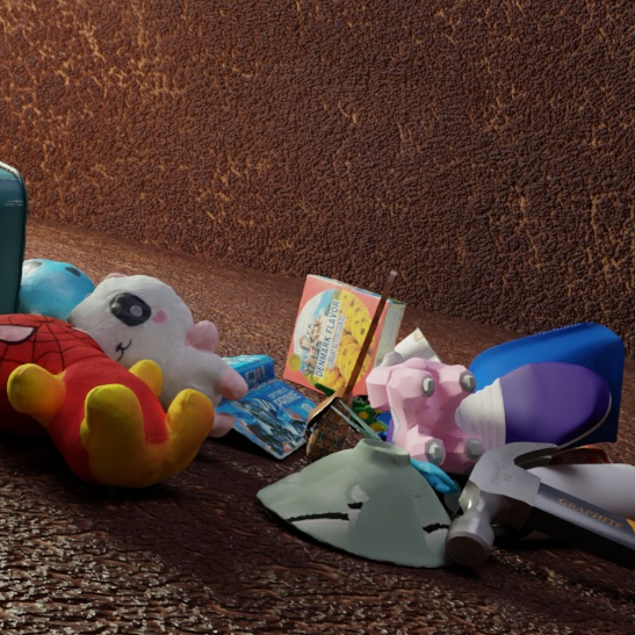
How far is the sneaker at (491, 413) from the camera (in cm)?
102.3
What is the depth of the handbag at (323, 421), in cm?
101.8
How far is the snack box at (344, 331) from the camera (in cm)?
137.5
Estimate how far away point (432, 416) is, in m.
0.957
